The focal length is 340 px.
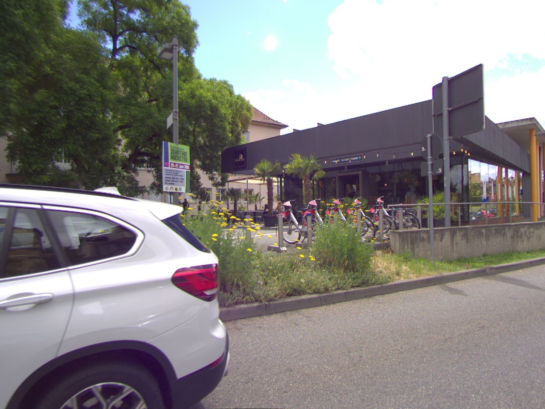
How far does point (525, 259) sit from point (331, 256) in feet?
20.5

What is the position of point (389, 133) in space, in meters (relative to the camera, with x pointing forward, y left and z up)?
(13.06, -4.43, 2.59)

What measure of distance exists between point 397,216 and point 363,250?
12.0ft

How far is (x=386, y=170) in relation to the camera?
21637 mm

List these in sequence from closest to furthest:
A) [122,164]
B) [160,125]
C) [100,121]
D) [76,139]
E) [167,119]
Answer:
[167,119]
[76,139]
[100,121]
[160,125]
[122,164]

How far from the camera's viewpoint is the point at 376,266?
702 cm

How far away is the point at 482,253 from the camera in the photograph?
10.4 metres

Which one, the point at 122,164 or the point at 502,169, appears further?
the point at 502,169

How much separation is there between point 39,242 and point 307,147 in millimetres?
14038

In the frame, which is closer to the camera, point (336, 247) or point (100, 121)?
point (336, 247)

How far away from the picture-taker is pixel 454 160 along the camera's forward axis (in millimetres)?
16093

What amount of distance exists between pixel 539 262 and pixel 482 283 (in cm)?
396

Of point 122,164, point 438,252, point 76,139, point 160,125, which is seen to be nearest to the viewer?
point 438,252

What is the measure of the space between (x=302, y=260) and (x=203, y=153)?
11.7 m

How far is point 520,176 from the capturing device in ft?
84.5

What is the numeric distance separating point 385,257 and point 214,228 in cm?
638

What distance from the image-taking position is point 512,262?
893 cm

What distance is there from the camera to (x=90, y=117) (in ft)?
38.3

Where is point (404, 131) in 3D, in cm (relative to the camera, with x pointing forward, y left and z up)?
(1270, -484, 258)

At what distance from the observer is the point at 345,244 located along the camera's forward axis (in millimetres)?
6289

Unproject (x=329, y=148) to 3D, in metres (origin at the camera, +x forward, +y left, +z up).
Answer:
(14.91, -2.47, 2.35)

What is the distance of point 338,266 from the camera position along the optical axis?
626 centimetres
